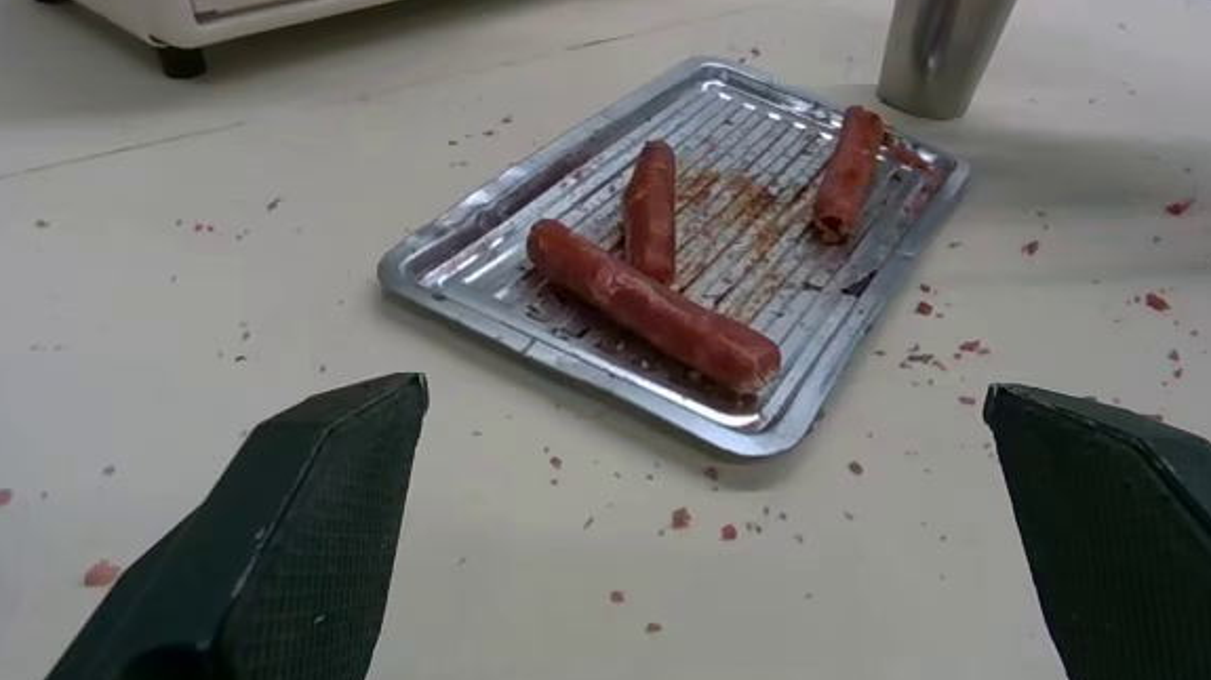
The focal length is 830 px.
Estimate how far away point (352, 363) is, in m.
0.239
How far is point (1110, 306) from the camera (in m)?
0.304
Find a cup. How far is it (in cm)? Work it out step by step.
Pixel: (950, 20)
Edge pixels: (891, 13), (998, 40)
Size in the image = sqrt((998 - 891)^2 + (40 - 13)^2) = 110 px
Actual size: about 5.4 cm
Depth = focal length * actual size / size in the image = 830 * 5.4 / 110 = 40.7 cm
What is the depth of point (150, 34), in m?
0.354
